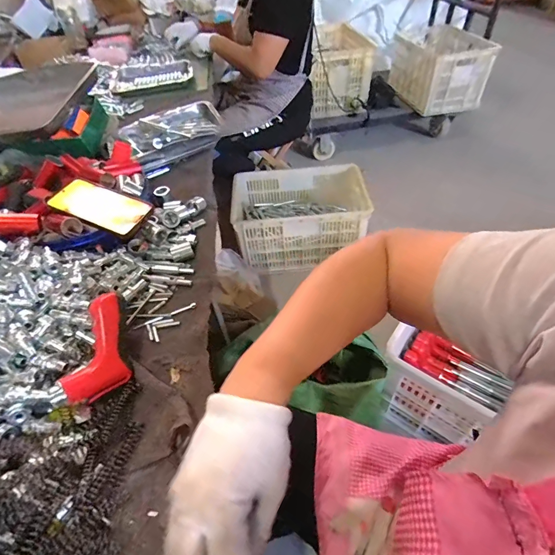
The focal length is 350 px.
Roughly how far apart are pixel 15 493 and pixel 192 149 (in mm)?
669

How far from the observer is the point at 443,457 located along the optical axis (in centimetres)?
47.0

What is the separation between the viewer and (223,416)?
0.228m

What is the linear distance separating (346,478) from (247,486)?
11.87 inches

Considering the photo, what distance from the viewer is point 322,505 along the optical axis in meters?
0.445

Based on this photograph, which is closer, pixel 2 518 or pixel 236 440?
pixel 236 440

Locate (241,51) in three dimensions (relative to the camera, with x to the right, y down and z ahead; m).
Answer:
(-0.128, -0.803, 1.234)

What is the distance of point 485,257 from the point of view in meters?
0.252

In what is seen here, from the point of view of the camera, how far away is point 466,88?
67.93 inches

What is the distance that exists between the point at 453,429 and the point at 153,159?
0.893m

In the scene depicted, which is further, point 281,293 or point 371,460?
point 281,293

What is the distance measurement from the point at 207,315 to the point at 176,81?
3.244 ft

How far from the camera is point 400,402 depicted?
2.821 feet

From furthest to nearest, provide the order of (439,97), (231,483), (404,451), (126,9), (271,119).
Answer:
(439,97) → (126,9) → (271,119) → (404,451) → (231,483)

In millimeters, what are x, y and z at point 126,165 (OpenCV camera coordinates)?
(-286, -212, 659)

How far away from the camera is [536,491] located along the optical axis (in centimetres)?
18.8

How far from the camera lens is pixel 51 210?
22.18 inches

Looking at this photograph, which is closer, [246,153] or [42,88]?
[42,88]

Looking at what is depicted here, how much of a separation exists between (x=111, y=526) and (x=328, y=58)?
198.5cm

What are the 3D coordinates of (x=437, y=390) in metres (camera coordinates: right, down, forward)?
(0.329, 0.232, 0.714)

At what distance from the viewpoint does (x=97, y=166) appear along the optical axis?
2.126ft

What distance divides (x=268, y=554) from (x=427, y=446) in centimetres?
48.7

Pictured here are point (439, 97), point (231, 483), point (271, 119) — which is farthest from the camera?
point (439, 97)
